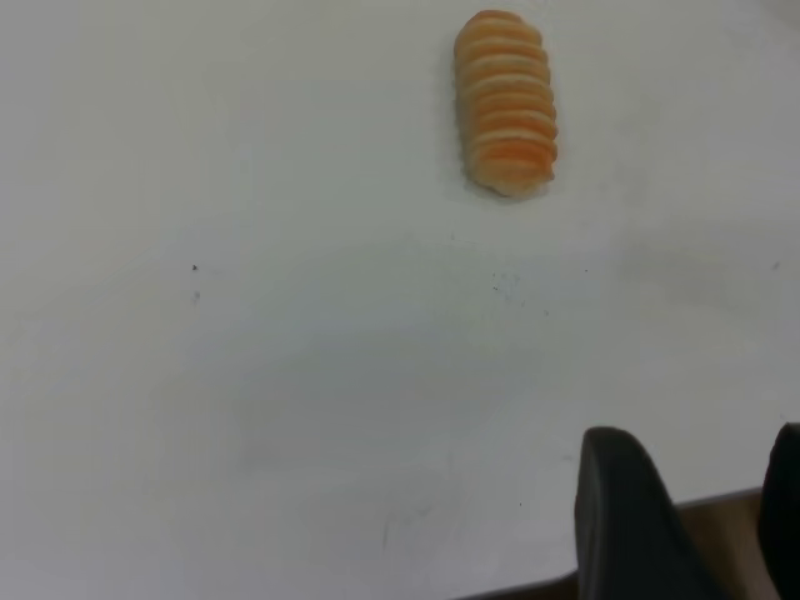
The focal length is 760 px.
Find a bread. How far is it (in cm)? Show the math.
Location: (506, 113)
Endpoints: (459, 107), (552, 99)
Size in the image = √((552 - 459)² + (107 - 99)²) = 93 px
Real size ≈ 6.3 cm
Depth = focal length · real size / size in the image = 760 · 6.3 / 93 = 51.5 cm
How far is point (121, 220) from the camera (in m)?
0.508
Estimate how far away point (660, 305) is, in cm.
48.0
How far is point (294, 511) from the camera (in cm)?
42.4
